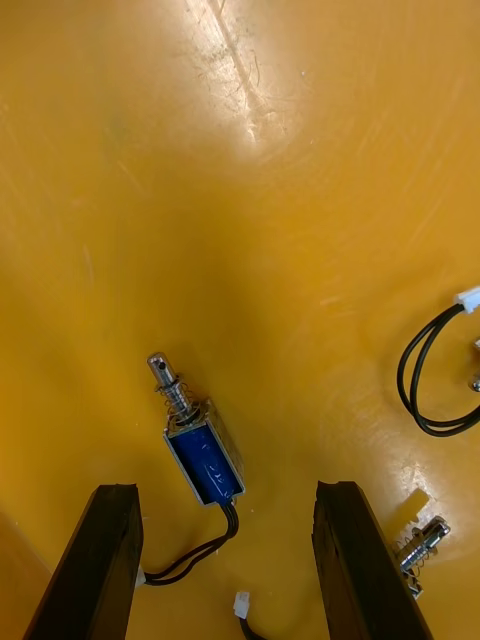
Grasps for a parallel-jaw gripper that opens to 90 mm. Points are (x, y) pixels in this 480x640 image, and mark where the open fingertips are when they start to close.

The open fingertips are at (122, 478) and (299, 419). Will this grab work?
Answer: Yes

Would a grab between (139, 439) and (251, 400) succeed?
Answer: Yes

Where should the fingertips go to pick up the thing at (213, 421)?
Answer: [[139, 443], [251, 399]]

